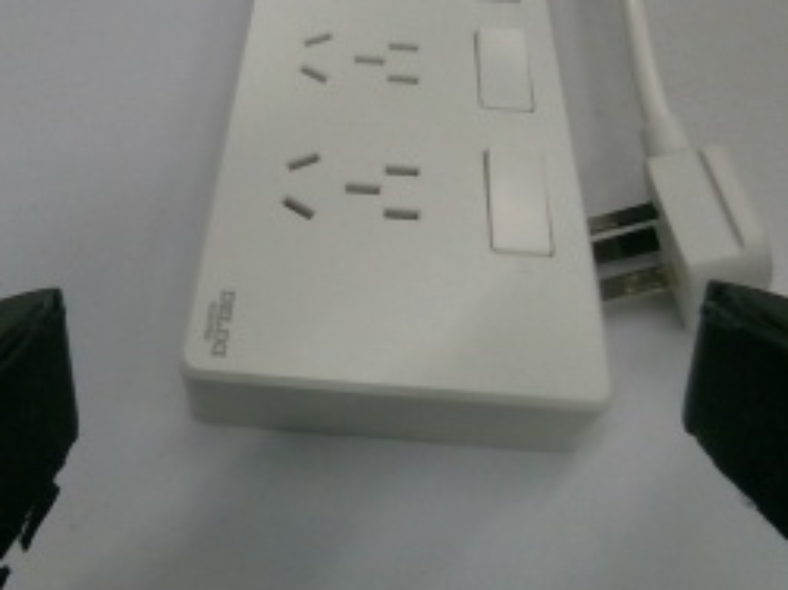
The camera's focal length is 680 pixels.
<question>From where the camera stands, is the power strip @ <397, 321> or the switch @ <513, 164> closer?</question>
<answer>power strip</answer>
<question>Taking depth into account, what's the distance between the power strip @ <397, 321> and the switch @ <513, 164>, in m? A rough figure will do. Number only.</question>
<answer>0.05</answer>
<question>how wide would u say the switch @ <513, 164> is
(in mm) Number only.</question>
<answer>13</answer>
